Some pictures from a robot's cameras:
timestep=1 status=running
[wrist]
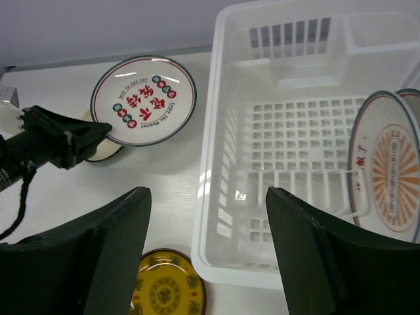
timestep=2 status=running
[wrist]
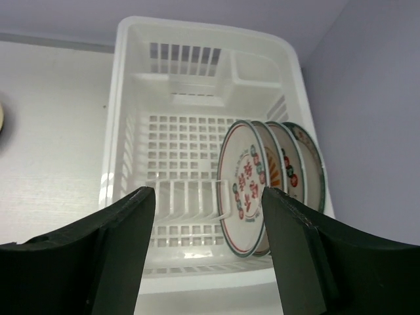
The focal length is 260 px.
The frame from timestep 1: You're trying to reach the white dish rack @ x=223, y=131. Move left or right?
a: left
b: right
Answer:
b: right
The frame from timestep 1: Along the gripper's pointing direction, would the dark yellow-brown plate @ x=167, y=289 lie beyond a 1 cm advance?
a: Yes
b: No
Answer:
a: Yes
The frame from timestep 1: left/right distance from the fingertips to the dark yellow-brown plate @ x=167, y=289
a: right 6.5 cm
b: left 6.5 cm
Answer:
b: left 6.5 cm
